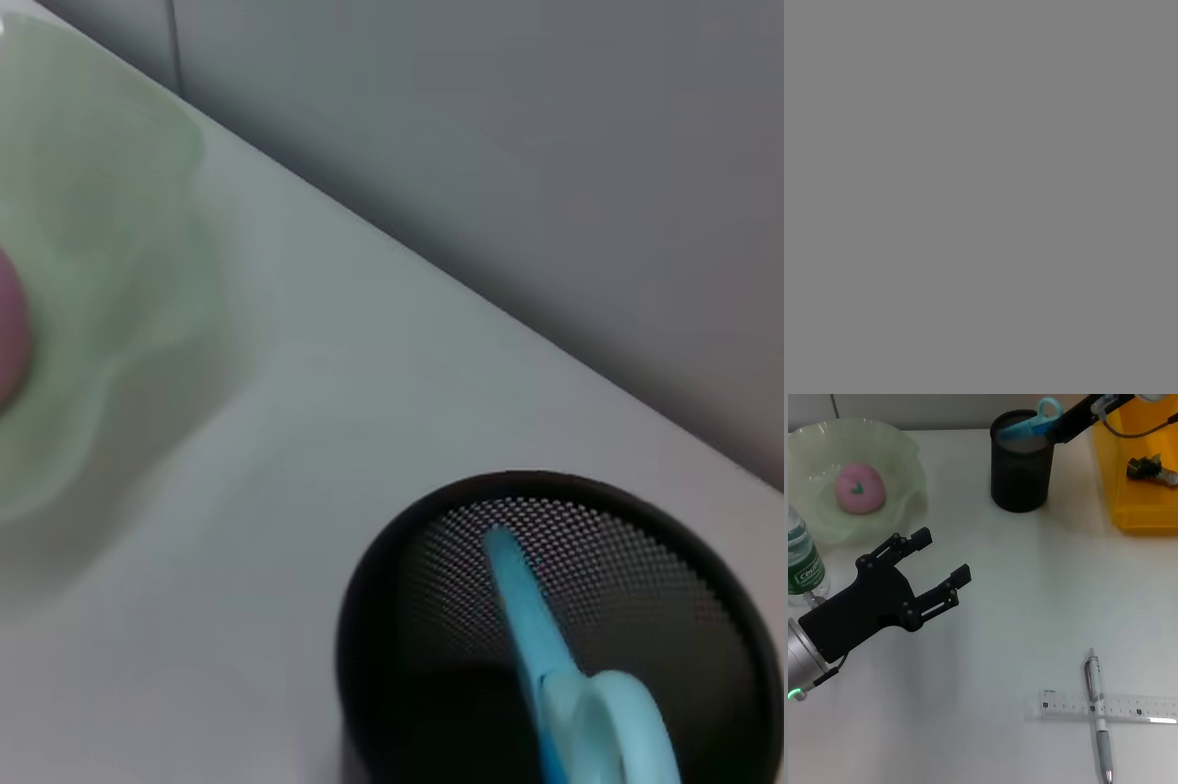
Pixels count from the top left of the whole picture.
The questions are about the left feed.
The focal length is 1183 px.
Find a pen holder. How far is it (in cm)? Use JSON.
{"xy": [709, 597], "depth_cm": 24.0}
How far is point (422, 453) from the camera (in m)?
0.369
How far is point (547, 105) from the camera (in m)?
0.343
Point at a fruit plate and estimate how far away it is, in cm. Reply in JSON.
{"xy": [120, 167], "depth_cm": 39.6}
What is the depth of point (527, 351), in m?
0.392
